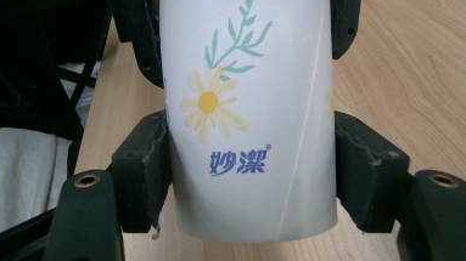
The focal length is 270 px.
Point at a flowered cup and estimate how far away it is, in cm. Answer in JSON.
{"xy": [245, 18], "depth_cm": 6.4}
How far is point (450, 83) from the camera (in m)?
0.23
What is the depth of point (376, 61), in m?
0.26
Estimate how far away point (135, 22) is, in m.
0.09
